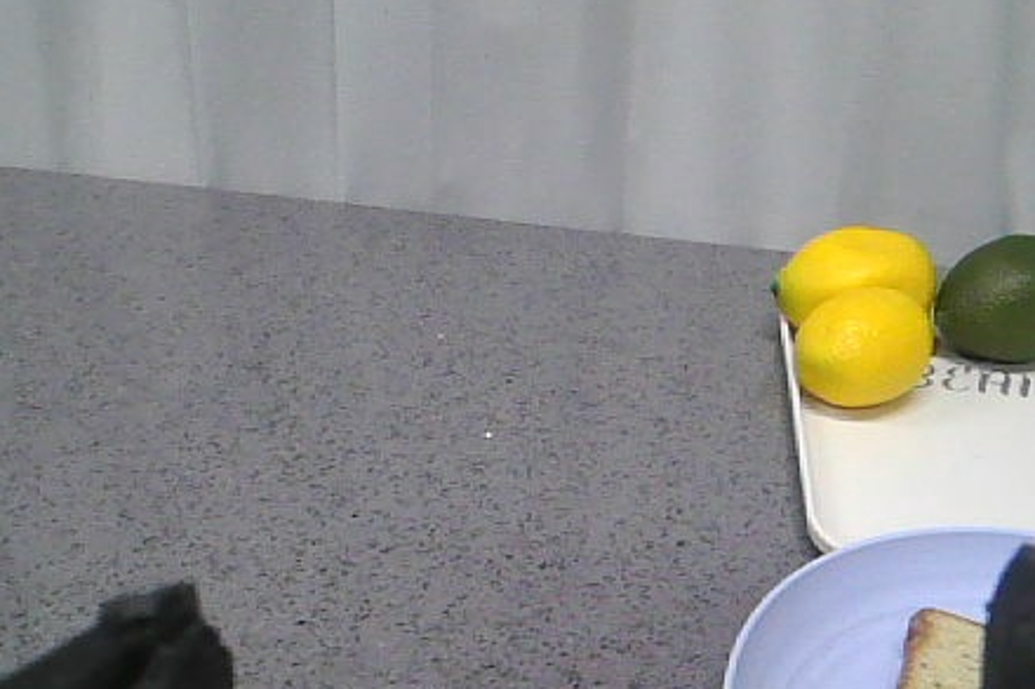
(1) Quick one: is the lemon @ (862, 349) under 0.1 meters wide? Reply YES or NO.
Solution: YES
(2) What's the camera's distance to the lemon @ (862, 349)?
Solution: approximately 0.537 meters
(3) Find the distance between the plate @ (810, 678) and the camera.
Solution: approximately 0.379 meters
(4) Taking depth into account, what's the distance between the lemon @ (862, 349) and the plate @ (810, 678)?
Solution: approximately 0.203 meters
